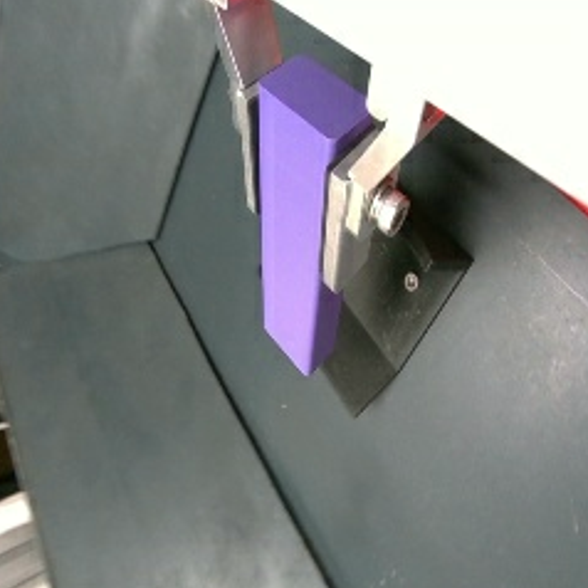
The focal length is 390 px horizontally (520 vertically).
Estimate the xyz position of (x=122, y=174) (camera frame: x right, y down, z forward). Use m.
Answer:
(-0.197, -0.103, 0.437)

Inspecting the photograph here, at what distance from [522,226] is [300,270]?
0.528 feet

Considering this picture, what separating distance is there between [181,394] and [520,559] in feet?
1.01

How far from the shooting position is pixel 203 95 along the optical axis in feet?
1.34

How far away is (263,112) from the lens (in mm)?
121

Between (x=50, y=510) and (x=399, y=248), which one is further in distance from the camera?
(x=50, y=510)

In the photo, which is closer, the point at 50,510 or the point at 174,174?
the point at 50,510

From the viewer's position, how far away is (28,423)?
15.91 inches

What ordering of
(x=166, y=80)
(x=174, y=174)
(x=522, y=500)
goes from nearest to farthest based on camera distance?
1. (x=522, y=500)
2. (x=166, y=80)
3. (x=174, y=174)

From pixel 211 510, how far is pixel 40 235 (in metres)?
0.34

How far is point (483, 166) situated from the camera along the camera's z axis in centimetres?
24.3

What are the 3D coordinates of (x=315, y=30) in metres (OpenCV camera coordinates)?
(0.017, -0.162, 0.317)

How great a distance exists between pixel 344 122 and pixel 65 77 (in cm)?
40.9

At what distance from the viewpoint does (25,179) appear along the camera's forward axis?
0.45m

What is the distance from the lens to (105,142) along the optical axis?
16.69 inches

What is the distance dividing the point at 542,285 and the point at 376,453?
0.14 m

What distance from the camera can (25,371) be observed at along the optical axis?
429 millimetres

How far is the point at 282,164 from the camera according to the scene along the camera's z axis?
0.12 meters

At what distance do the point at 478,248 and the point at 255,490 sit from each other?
245 mm

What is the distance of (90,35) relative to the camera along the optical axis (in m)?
0.38

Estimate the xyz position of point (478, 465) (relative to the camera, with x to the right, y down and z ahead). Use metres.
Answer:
(0.120, 0.084, 0.251)

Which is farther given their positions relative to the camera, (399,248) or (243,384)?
(243,384)

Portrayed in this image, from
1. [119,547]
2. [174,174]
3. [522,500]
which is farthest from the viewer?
[174,174]
